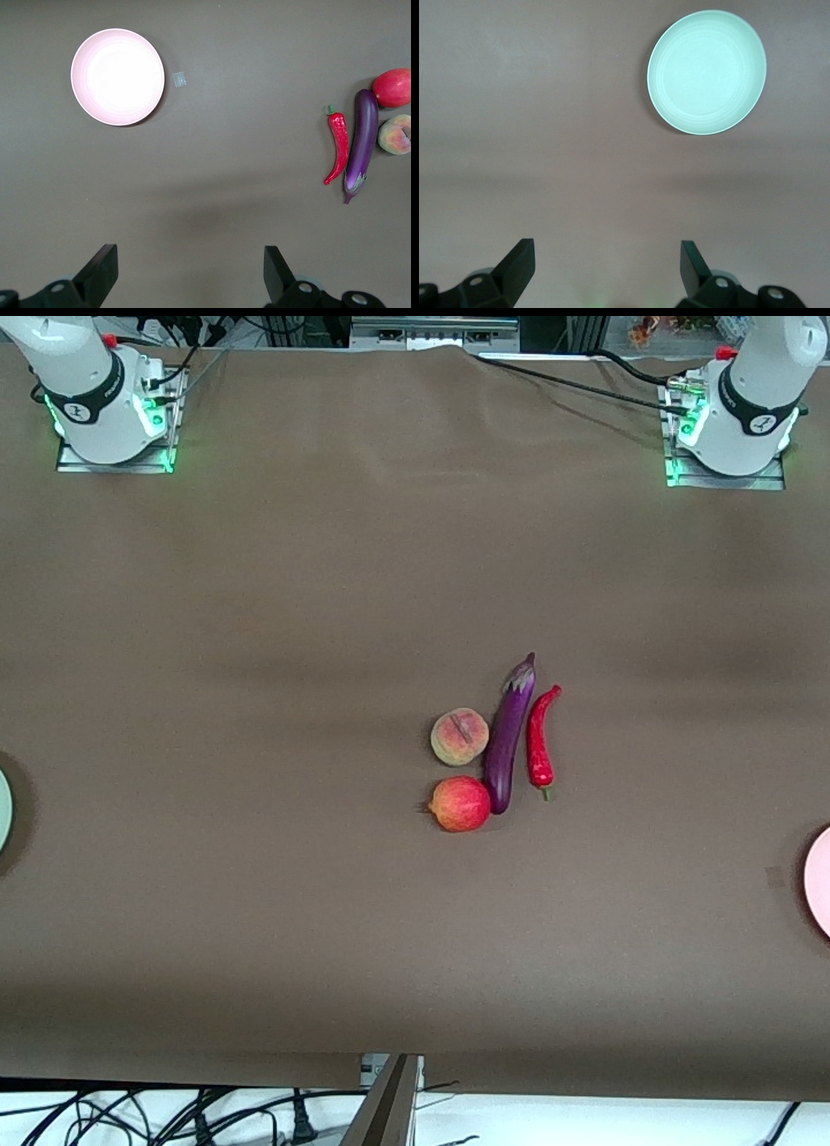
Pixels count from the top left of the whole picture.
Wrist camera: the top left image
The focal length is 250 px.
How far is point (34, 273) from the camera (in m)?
0.606
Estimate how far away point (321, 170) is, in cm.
55.9
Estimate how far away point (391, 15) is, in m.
0.513
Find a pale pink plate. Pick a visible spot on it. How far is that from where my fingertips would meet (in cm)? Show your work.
Where the fingertips would meet: pixel (191, 250), depth: about 16.4 cm
Pale pink plate: pixel (118, 76), depth: about 53.4 cm
Forward = object depth - fingertip depth = 53.4 - 16.4 = 37.0 cm
Right of the fingertips: about -18.0 cm
Down from the fingertips: about -23.5 cm
Distance = sqrt(forward^2 + right^2 + down^2) = sqrt(37.0^2 + (-18.0)^2 + (-23.5)^2) = 47.4 cm
